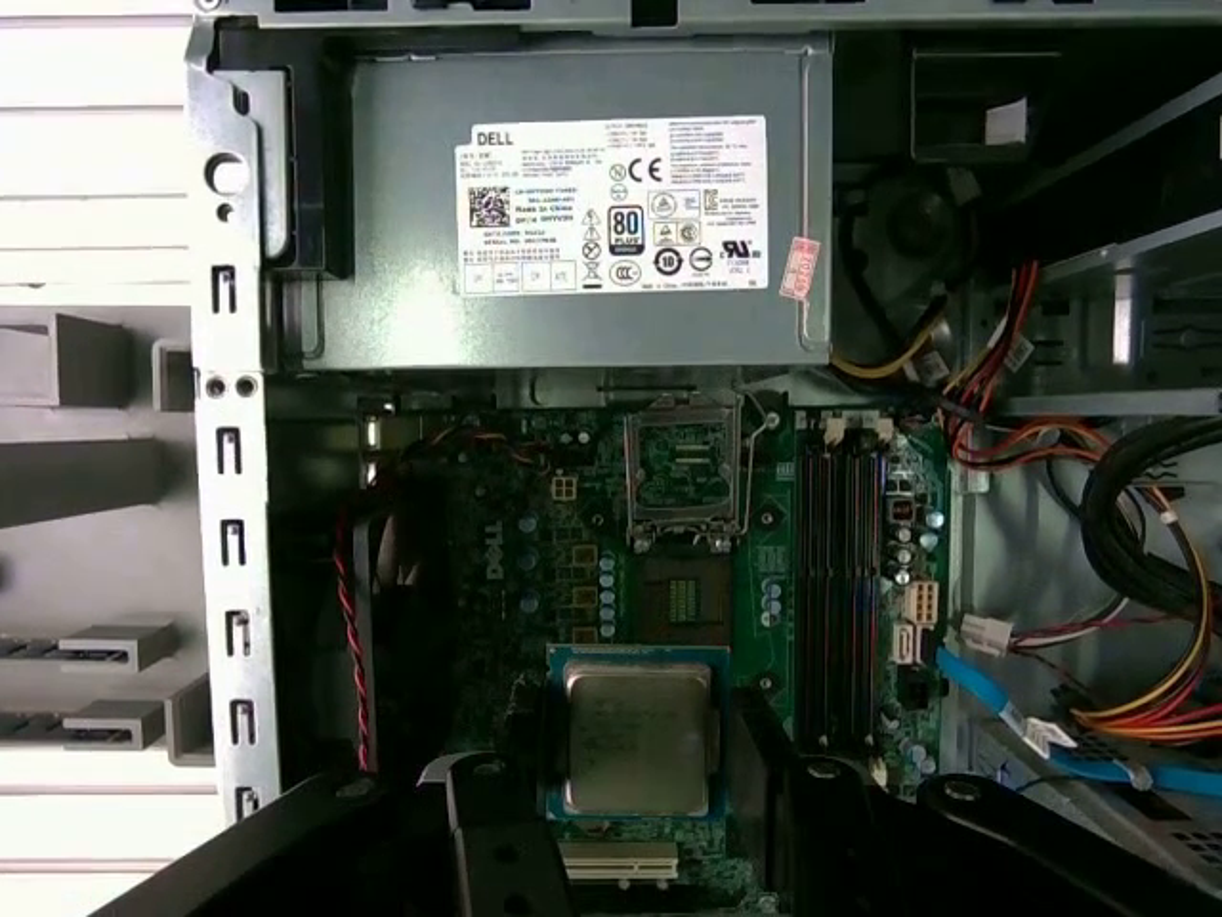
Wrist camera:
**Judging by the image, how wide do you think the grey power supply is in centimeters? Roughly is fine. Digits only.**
8

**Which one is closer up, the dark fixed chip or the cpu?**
cpu

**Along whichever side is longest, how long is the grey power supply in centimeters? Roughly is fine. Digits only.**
12

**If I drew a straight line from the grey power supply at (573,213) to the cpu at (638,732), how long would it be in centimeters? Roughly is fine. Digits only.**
12

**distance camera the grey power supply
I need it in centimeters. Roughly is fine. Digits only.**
19

